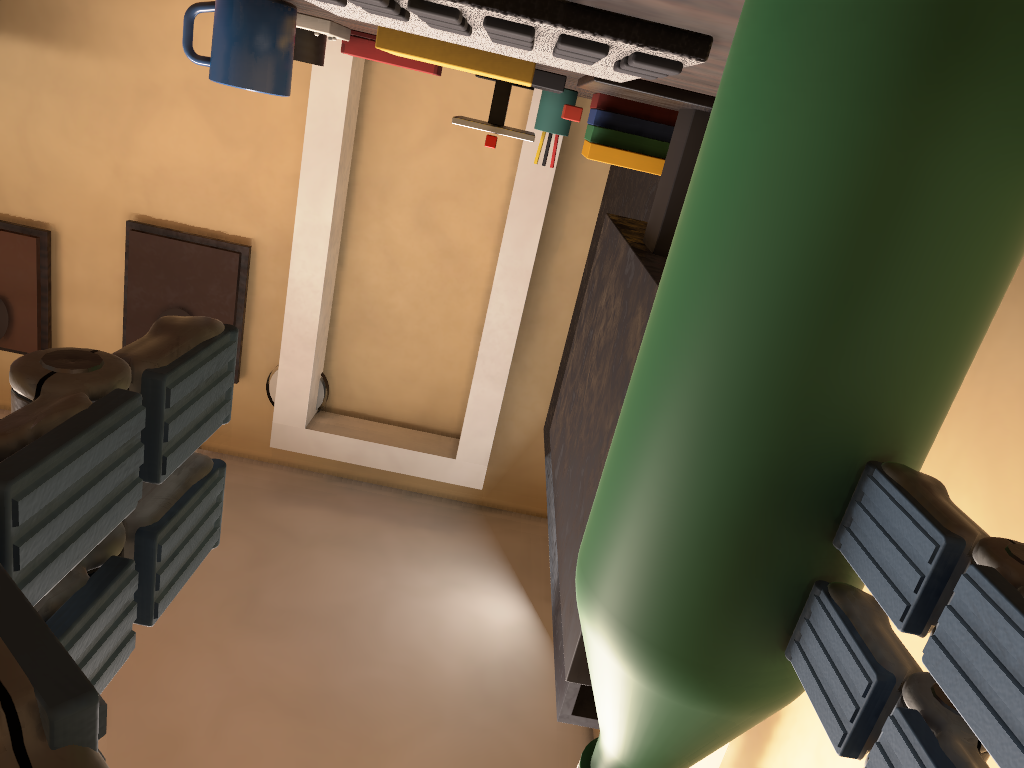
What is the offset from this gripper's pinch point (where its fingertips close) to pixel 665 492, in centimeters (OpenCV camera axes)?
(2.8, 0.0, 1.0)

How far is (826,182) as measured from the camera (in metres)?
0.13

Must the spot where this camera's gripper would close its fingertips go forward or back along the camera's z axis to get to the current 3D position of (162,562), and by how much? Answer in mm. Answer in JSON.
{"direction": "back", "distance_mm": 23}

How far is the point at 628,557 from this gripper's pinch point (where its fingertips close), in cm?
3.3

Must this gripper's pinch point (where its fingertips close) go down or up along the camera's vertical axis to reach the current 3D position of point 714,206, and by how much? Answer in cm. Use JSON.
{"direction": "up", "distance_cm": 5.8}

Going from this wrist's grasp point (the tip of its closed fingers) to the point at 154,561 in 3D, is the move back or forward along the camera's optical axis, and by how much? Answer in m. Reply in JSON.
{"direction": "back", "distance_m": 0.026}

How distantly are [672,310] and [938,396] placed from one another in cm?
5.3

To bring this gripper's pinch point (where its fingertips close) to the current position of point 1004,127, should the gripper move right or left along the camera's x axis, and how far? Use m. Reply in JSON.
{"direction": "right", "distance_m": 0.075}

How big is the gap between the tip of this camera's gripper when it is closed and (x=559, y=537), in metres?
0.86

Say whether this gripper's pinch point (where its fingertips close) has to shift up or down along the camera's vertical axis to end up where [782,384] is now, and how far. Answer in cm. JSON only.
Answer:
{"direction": "up", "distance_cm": 2.3}

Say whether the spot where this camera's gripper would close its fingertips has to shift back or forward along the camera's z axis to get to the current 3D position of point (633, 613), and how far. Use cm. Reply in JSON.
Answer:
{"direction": "forward", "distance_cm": 1.9}

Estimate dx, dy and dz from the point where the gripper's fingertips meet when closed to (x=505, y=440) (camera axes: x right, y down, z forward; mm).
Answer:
(-36, 255, 3488)

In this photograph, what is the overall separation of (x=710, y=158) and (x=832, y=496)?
0.07m

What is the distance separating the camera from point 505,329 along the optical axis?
3186 mm

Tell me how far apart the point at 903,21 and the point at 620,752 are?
0.18 meters

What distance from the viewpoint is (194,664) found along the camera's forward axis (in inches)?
95.71

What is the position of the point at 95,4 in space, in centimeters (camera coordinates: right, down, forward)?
(-168.4, -153.4, 298.9)

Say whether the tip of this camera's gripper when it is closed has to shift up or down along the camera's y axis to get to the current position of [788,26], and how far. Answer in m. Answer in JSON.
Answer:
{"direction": "up", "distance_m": 0.085}

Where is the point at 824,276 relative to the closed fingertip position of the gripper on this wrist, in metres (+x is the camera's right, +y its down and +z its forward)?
(0.051, -0.042, -0.017)

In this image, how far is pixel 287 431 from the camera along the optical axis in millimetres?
3378
